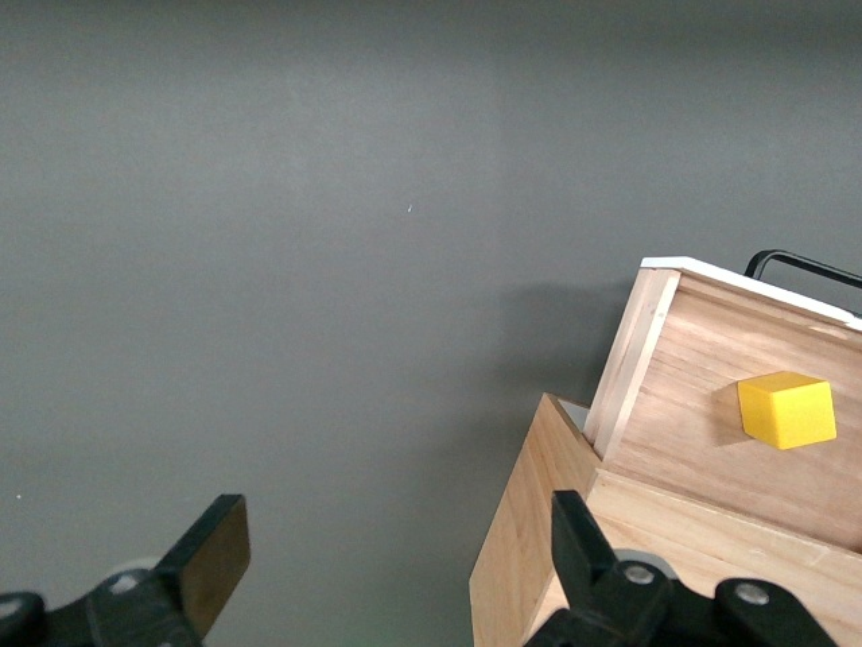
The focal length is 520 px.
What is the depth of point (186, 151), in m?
0.554
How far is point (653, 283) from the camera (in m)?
0.429
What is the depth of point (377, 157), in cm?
55.2
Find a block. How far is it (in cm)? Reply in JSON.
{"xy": [784, 409], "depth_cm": 42.5}
